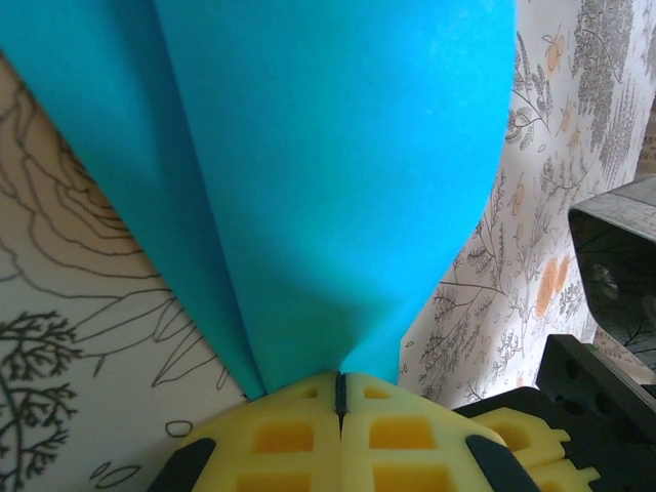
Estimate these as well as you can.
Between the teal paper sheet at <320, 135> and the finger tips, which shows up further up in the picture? The teal paper sheet at <320, 135>.
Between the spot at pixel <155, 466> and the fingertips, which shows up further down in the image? The spot at pixel <155, 466>.
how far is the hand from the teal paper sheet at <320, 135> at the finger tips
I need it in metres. 0.061 metres.
